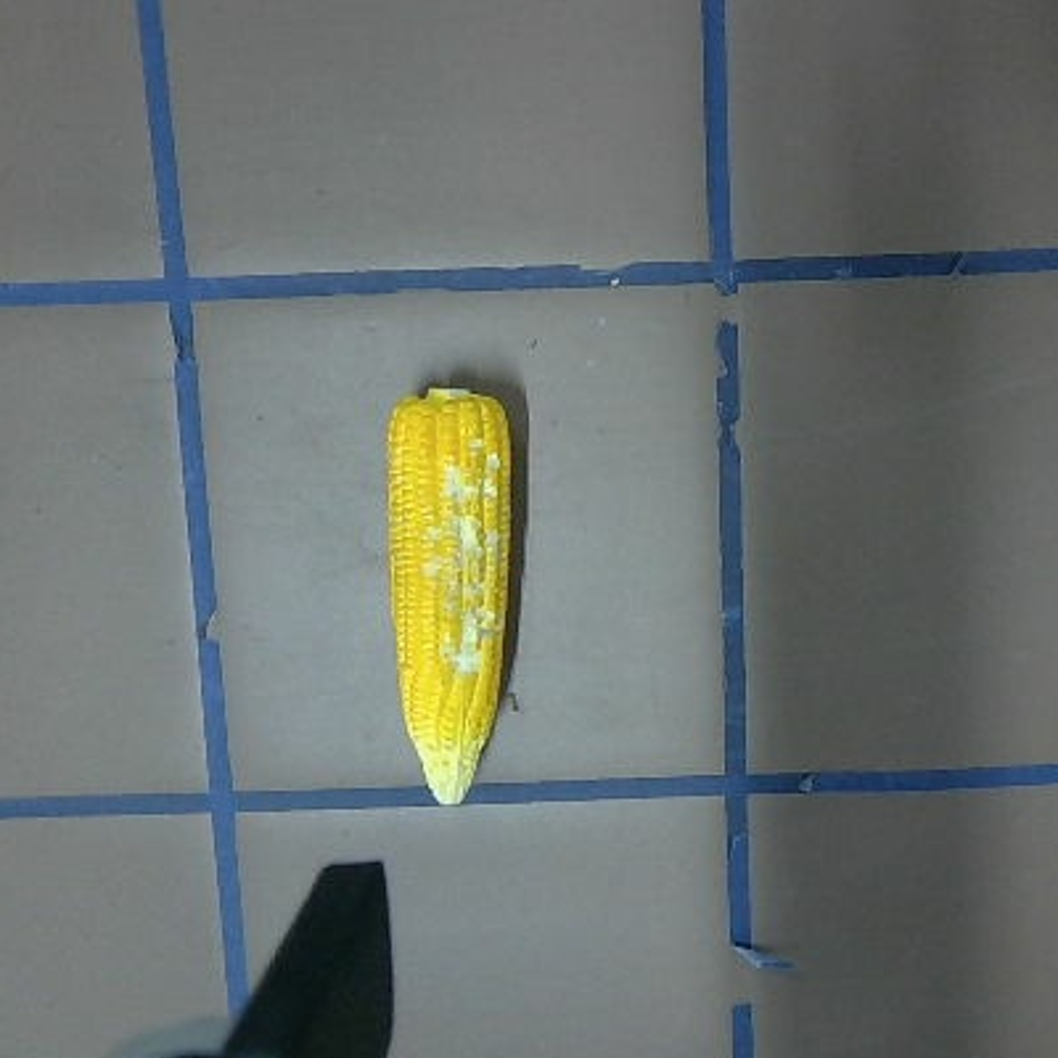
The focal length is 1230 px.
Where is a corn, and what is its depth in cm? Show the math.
Location: (448, 440)
Edges: (449, 390), (449, 802)
Size in pixels = 802 - 390 = 412 px
Actual size ≈ 18.1 cm
Depth = focal length × actual size / size in pixels = 1230 × 18.1 / 412 = 54.0 cm
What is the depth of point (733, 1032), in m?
0.589
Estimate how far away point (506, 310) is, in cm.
53.4
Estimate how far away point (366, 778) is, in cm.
56.7
